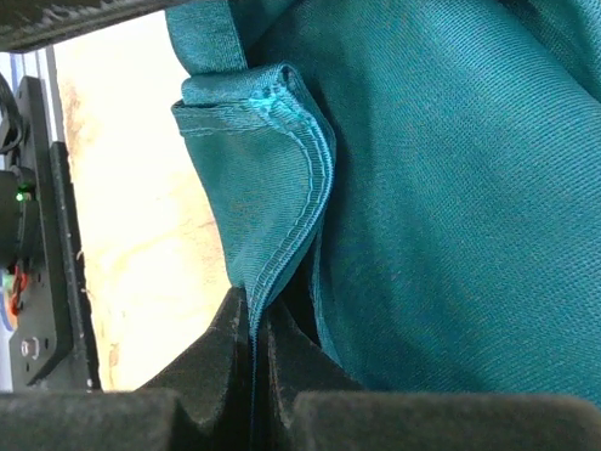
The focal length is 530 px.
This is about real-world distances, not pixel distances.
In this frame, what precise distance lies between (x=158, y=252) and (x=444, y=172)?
0.462 ft

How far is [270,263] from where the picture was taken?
123 mm

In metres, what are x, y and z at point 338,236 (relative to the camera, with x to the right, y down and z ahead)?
(0.008, 0.003, 0.124)

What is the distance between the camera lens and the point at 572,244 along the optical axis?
8.4 cm

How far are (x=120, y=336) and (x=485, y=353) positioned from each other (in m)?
0.183

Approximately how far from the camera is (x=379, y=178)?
115mm

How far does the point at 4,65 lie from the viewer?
42.5 cm

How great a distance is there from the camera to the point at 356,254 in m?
0.120

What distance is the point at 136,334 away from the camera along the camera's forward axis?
0.732 ft

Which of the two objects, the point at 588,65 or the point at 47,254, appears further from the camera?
the point at 47,254

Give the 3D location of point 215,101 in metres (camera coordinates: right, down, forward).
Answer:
(-0.021, -0.030, 0.129)

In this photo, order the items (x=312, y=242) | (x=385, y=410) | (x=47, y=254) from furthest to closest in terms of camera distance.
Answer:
(x=47, y=254) > (x=312, y=242) > (x=385, y=410)

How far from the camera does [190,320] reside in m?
0.189

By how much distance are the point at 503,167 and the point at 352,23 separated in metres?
0.047

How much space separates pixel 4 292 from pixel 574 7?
402mm

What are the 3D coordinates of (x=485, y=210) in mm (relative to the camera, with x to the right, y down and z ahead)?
(32, -2, 95)

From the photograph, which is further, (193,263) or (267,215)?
(193,263)

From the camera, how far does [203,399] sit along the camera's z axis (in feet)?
0.235

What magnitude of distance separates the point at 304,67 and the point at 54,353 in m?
0.222

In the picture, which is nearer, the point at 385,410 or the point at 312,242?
the point at 385,410

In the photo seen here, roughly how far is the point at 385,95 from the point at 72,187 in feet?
0.807

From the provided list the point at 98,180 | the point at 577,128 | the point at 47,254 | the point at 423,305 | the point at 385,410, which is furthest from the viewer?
the point at 47,254

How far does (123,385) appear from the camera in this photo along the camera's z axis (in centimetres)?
23.1
